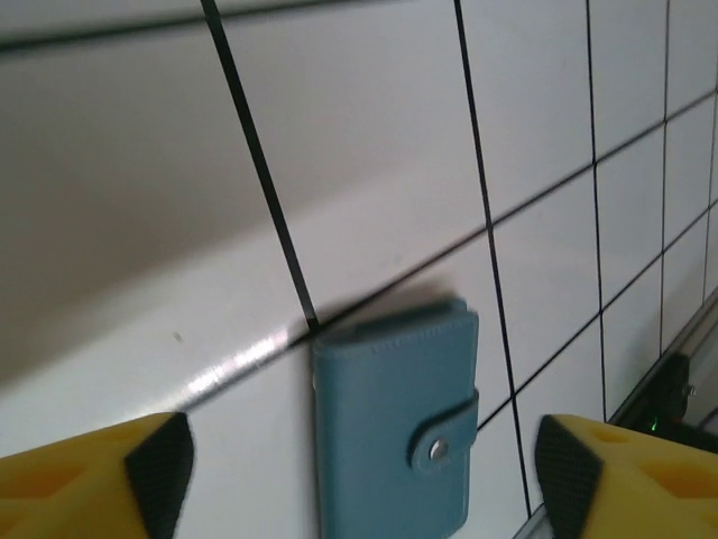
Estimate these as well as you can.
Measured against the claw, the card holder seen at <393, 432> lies right.
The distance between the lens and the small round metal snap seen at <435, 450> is 17.8 centimeters.
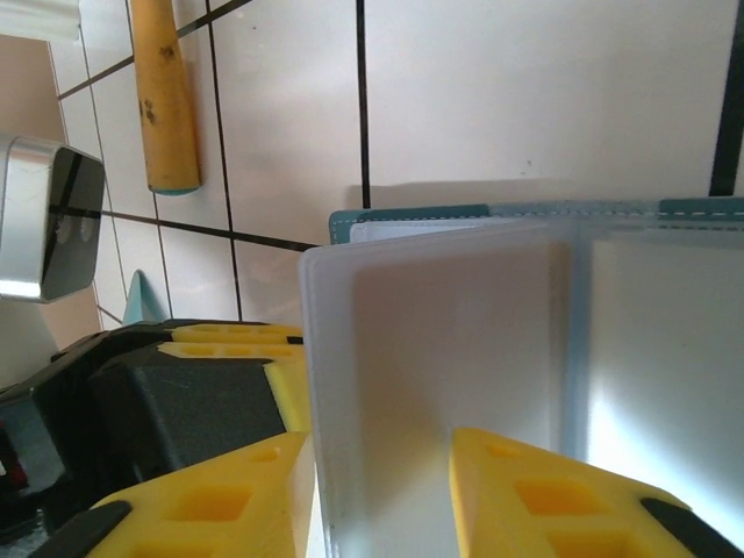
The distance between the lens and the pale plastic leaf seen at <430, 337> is 8.9 centimeters.
